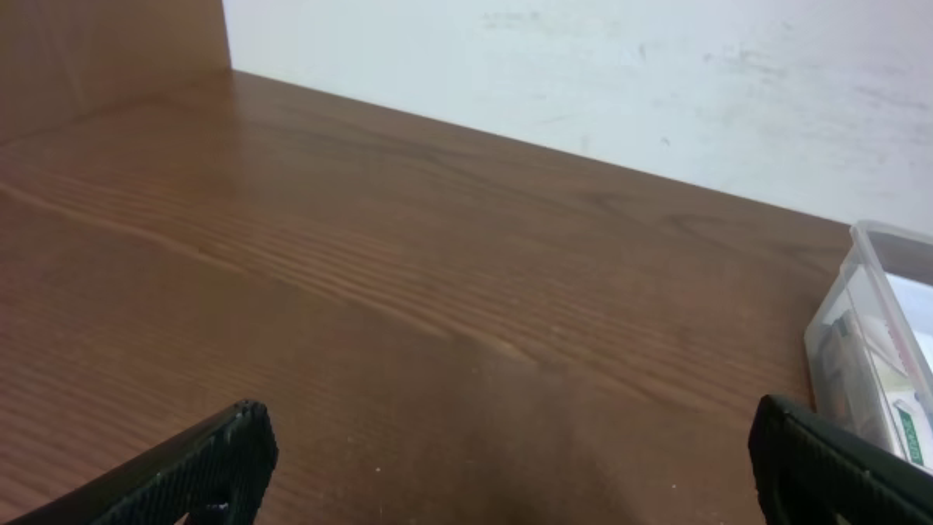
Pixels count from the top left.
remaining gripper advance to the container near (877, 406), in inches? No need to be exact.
About 5 inches.
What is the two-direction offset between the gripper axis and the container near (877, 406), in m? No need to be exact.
It's 0.20 meters to the right and 0.12 meters down.
